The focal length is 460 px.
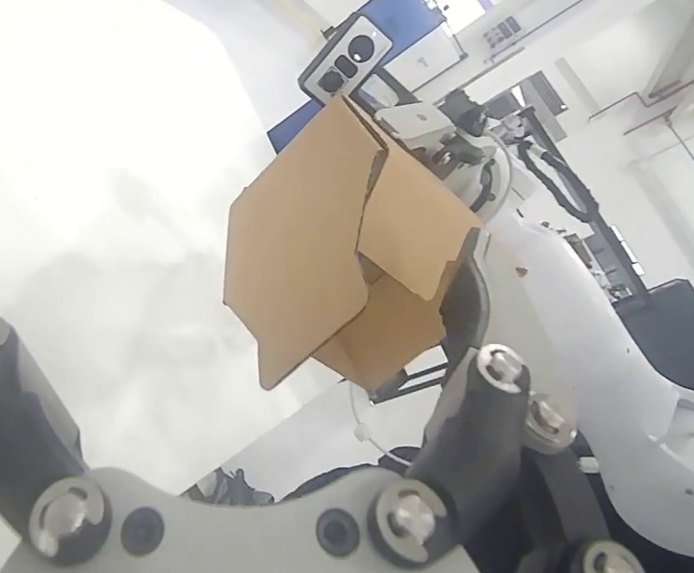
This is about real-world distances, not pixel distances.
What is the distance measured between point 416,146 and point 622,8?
21.176ft

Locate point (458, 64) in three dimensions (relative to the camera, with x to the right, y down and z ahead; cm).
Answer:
(143.3, -279.2, 584.1)

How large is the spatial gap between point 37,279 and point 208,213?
230 millimetres

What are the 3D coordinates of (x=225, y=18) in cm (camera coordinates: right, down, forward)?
(-75.9, -174.7, 272.1)

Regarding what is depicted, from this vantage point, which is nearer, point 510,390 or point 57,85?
point 510,390

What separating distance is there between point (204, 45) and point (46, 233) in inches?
19.53

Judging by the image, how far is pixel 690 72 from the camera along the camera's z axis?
6.732m

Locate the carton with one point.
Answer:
[321,245]

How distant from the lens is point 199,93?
57.9 centimetres

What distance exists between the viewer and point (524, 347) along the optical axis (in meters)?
0.108

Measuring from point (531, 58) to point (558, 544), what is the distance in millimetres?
6420

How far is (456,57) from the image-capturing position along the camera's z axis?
19.006ft

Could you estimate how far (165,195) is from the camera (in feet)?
1.423

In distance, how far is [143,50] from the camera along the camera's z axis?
19.84 inches

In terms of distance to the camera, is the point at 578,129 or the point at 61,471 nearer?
the point at 61,471

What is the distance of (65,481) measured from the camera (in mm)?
59

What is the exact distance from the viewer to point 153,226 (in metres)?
0.402

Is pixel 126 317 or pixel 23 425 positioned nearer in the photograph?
pixel 23 425
